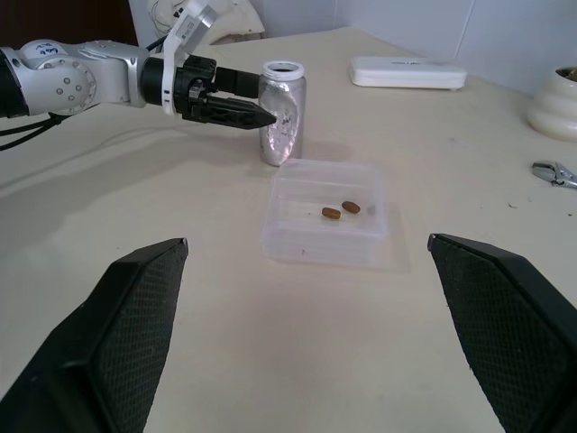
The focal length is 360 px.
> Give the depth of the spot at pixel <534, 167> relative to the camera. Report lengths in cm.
Close to 42.6 cm.
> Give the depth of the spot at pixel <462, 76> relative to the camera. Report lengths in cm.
Close to 63.8 cm.
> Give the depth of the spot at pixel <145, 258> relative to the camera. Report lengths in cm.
Close to 7.8 cm.
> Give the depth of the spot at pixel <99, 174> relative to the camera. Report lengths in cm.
Close to 40.2 cm.
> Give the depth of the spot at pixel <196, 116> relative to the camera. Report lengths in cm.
Close to 36.0 cm.
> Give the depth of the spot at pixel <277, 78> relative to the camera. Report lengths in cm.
Close to 36.1 cm.
